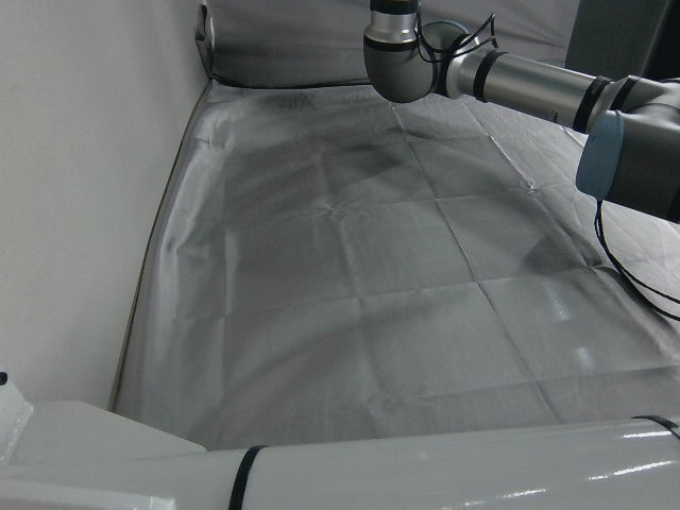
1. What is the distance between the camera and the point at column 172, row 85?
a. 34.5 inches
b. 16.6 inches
a
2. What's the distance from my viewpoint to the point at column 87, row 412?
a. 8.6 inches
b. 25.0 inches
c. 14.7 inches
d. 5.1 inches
c
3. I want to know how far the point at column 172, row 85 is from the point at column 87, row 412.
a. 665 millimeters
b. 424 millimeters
a
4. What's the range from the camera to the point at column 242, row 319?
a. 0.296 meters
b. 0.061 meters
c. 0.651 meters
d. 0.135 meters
c
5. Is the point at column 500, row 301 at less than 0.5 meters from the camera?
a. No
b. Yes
a
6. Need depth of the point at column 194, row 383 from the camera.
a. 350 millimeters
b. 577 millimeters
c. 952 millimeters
b
